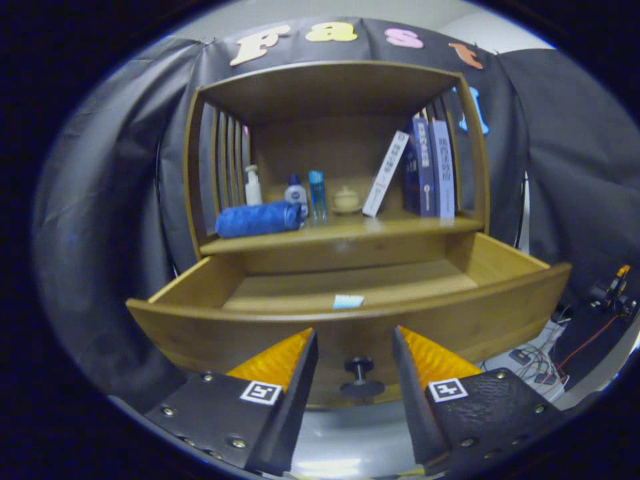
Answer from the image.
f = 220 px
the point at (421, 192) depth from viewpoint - 43.1 centimetres
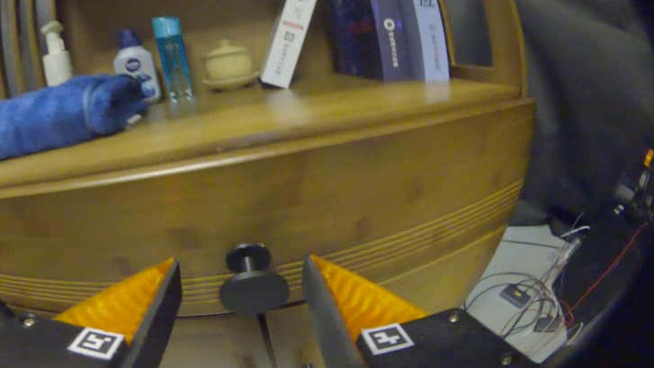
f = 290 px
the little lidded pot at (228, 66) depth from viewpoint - 33.9 centimetres
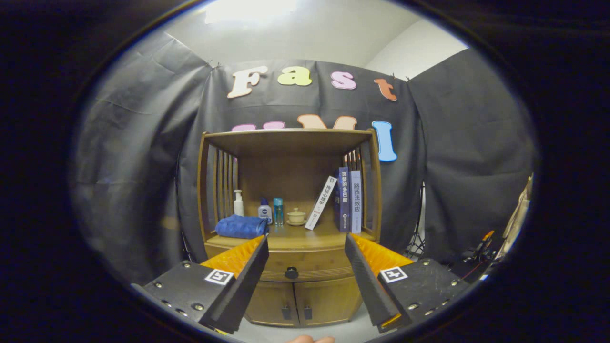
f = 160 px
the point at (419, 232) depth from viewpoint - 103.9 centimetres
